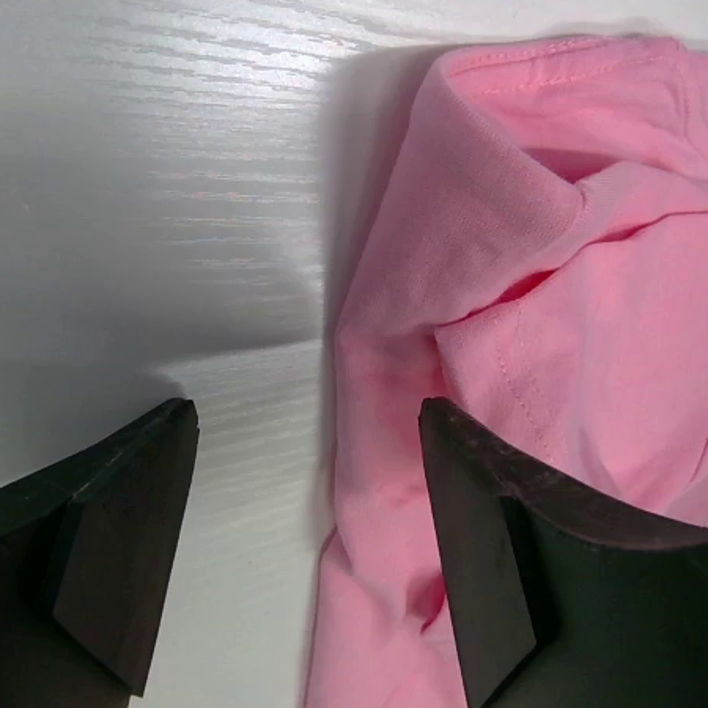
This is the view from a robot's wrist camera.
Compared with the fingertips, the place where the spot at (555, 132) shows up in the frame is higher.
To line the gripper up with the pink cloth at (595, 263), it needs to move 3.3 inches to the right.
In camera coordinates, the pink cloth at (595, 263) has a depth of 7.0 inches.
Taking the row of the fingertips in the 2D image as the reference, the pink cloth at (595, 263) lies above it.
